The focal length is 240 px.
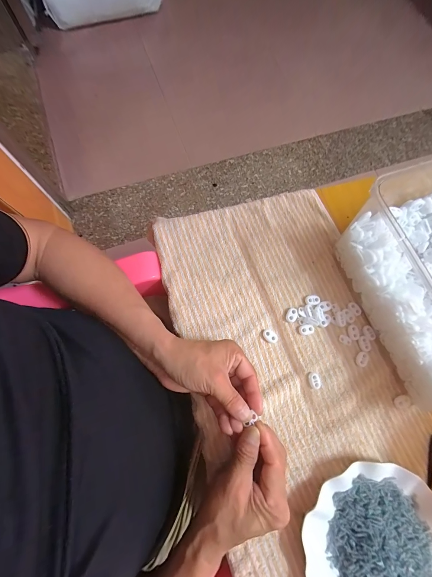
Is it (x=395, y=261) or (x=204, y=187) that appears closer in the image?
(x=395, y=261)

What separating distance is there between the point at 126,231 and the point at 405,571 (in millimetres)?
1011

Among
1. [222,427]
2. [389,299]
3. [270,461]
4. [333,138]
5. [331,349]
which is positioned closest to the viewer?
[270,461]

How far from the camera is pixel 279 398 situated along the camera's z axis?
1.070ft

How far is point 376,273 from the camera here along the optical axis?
32.6cm

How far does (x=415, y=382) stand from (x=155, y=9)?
6.044 ft

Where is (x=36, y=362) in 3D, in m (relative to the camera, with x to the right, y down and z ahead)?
(-0.162, 0.066, 0.218)

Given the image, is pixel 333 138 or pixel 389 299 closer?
pixel 389 299

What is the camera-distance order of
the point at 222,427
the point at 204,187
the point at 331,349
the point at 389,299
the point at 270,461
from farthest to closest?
the point at 204,187 → the point at 331,349 → the point at 389,299 → the point at 222,427 → the point at 270,461

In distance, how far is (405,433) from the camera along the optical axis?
330mm

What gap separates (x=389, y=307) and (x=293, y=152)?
1.008 meters

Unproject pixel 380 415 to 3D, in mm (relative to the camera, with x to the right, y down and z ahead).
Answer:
(227, 175, 332)

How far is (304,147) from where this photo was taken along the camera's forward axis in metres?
1.086

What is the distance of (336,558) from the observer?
281 millimetres

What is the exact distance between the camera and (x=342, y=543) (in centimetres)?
28.3

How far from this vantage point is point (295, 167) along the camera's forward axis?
1.077 meters

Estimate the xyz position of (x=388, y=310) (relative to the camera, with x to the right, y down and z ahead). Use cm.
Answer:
(22.2, 2.8, 31.0)

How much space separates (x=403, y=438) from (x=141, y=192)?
102.6 cm

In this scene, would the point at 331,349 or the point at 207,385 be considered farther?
the point at 331,349

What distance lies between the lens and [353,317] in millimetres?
363

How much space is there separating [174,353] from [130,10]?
1.563m

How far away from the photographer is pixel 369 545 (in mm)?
275

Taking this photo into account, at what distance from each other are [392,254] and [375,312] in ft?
0.266
